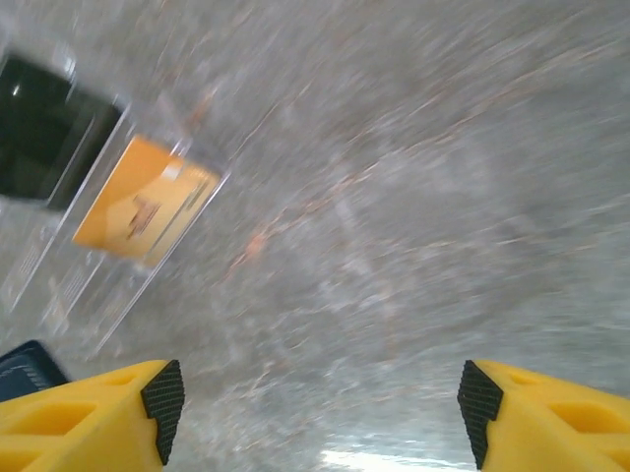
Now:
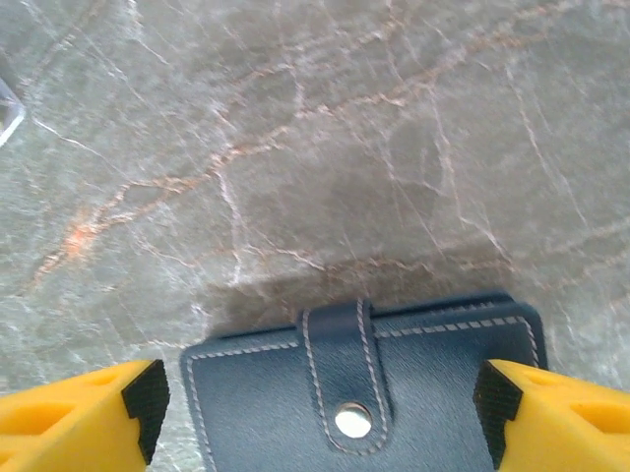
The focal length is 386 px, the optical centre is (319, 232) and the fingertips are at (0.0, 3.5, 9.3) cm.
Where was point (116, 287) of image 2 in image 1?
[275, 274]
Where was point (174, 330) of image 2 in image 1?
[311, 300]
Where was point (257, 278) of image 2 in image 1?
[362, 262]
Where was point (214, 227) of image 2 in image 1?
[334, 230]
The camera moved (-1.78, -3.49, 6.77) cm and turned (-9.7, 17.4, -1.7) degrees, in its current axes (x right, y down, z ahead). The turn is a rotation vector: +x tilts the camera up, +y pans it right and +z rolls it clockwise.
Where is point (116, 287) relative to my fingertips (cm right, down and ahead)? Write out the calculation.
Match in image 1: (275, 274)
Lens distortion: small
Without the rotation = (275, 274) rotated by (9.7, -17.4, 1.7) degrees = (148, 205)
Disparity in y = 205 - 287 = -82 px
Pixels from centre = 205 - 232 = -27 px
Depth = (focal length · move down - pixels from centre · move ahead) / disparity = (386 · (-3.49) - (-27) · 6.77) / (-82) = (-1347.14 - (-182.79)) / (-82) = -1164.35 / (-82) = 14.2 cm
Right of the camera = (x - centre x) · depth / focal length = (116 - 319) · 14.2 / 386 = -7.5 cm
Down from the camera = (y - centre y) · depth / focal length = (287 - 232) · 14.2 / 386 = 2.0 cm
From the fingertips = (right, down, depth) - fingertips = (-7.5, 2.0, 14.2) - (0.0, 3.5, 9.3) = (-7.5, -1.5, 4.9) cm
Between the fingers? no
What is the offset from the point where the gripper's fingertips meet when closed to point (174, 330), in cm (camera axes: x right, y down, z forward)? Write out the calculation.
Match in image 1: (311, 300)
Lens distortion: small
Without the rotation = (311, 300) rotated by (9.7, -17.4, 1.7) degrees = (189, 233)
Disparity in y = 233 - 330 = -97 px
Pixels from centre = 233 - 232 = 1 px
Depth = (focal length · move down - pixels from centre · move ahead) / disparity = (386 · (-3.49) - 1 · 6.77) / (-97) = (-1347.14 - 6.77) / (-97) = -1353.91 / (-97) = 14.0 cm
Right of the camera = (x - centre x) · depth / focal length = (174 - 319) · 14.0 / 386 = -5.3 cm
Down from the camera = (y - centre y) · depth / focal length = (330 - 232) · 14.0 / 386 = 3.6 cm
From the fingertips = (right, down, depth) - fingertips = (-5.3, 3.6, 14.0) - (0.0, 3.5, 9.3) = (-5.3, 0.1, 4.7) cm
Between the fingers? no
